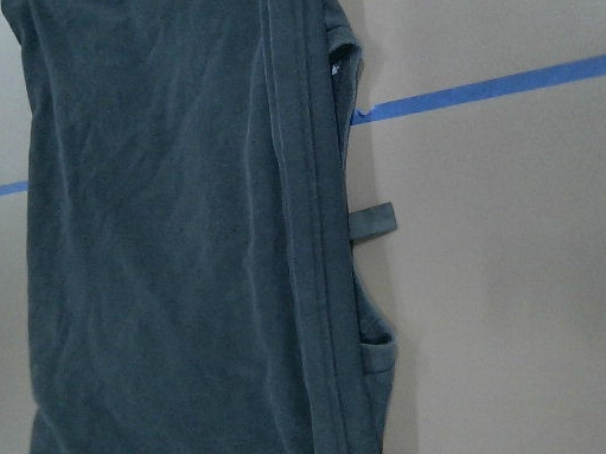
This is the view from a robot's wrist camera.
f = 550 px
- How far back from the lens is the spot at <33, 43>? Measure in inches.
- Approximately 19.9 in.
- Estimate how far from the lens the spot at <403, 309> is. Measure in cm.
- Approximately 30.8 cm.
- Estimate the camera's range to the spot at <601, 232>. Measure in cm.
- Approximately 25.9 cm.
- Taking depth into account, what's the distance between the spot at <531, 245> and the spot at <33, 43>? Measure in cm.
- Approximately 46.4 cm.
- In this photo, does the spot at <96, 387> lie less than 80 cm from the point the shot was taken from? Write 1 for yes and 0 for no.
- 1
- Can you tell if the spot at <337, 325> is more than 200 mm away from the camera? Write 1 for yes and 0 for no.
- 1
